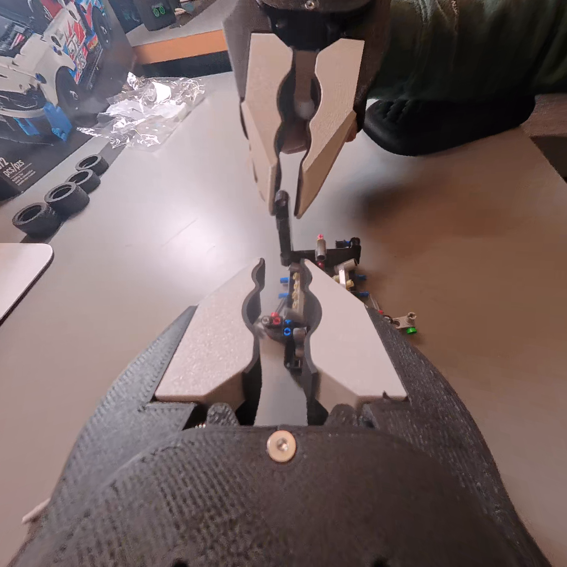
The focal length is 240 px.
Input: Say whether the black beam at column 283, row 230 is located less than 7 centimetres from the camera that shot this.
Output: no
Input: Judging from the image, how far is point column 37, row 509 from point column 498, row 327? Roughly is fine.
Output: 32 centimetres
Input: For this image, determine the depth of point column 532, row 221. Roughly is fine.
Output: 21 centimetres
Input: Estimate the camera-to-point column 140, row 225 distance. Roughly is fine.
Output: 29 centimetres
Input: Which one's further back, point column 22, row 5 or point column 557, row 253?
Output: point column 22, row 5
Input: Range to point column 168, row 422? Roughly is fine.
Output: 6 centimetres
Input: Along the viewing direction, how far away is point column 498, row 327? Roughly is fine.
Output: 17 centimetres
